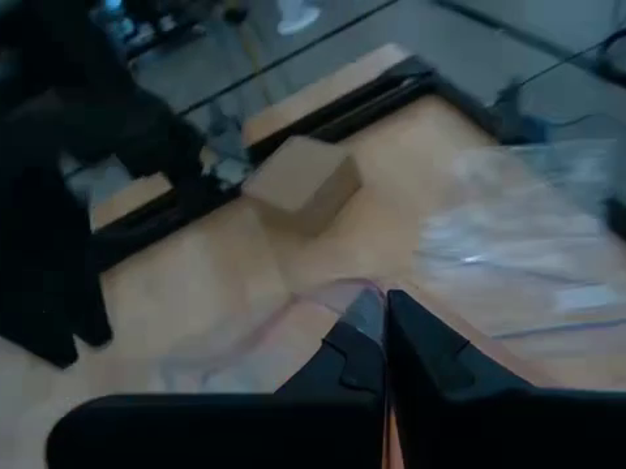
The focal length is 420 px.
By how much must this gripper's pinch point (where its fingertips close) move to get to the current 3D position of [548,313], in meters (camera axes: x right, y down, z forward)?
(0.184, 0.049, 0.241)

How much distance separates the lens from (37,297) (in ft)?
0.695

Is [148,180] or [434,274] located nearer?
[434,274]

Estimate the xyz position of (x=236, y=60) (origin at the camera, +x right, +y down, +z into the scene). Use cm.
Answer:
(-48.0, -110.4, 271.5)

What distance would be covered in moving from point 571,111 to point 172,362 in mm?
1604

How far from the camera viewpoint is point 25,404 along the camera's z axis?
20.23 inches

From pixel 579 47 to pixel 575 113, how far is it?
0.433m

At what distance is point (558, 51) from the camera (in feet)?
5.605

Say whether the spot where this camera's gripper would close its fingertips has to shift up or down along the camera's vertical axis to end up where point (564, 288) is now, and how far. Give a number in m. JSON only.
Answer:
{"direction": "down", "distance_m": 0.029}

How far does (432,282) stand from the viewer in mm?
411

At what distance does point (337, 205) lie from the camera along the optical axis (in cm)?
51.5

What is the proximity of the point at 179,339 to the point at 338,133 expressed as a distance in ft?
1.138

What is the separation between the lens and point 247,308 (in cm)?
48.0

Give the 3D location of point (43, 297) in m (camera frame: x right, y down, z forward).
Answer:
(-0.129, 0.030, 0.210)

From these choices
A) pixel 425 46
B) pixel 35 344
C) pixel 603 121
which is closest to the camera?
pixel 35 344

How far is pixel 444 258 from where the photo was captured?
0.421 metres

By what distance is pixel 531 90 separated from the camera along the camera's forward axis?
5.345 feet

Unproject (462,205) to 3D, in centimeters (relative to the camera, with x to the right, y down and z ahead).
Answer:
(16.3, -3.2, 45.3)

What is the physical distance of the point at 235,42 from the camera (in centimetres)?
293.9

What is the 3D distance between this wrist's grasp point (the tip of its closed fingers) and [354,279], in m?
0.344

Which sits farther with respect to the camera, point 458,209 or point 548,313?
point 458,209

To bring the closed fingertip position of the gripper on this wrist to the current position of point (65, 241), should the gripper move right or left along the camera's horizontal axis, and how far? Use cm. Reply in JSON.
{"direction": "left", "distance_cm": 14.2}

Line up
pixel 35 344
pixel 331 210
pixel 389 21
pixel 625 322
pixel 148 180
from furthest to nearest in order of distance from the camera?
pixel 389 21 > pixel 148 180 > pixel 331 210 > pixel 625 322 > pixel 35 344

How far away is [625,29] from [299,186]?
5.985 ft

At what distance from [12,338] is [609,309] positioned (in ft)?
1.361

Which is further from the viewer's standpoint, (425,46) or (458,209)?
(425,46)

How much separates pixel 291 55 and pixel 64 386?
2.417m
